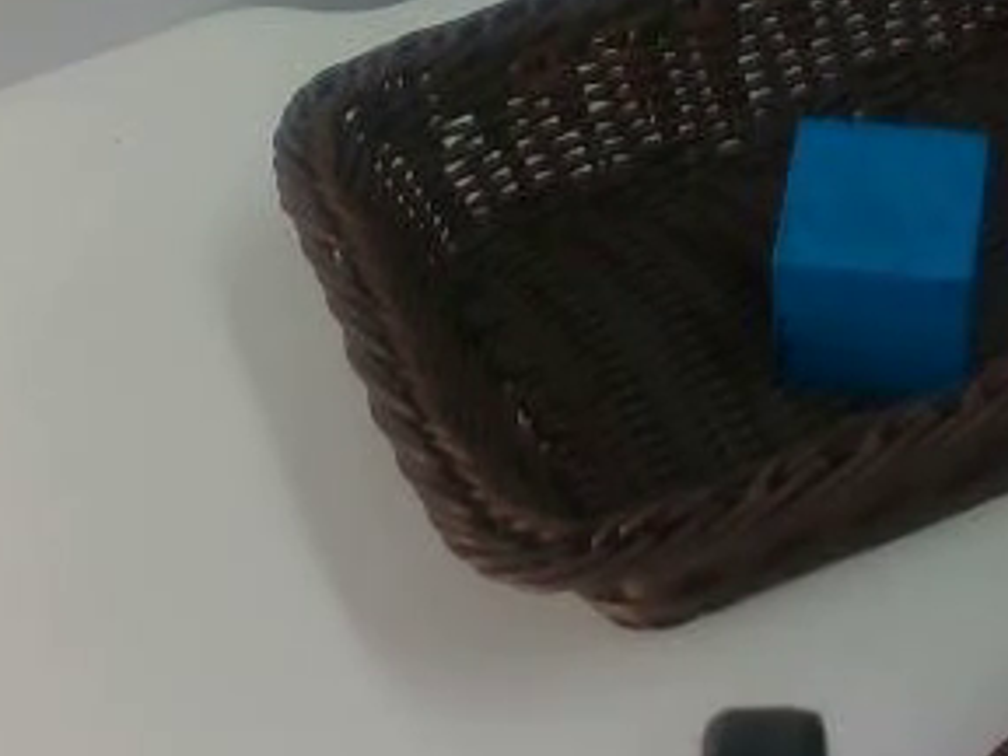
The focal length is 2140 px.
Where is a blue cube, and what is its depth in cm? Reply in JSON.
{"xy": [876, 260], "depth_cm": 51.9}
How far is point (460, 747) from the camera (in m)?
0.510
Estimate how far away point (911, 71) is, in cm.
63.8
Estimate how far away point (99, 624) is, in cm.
54.1
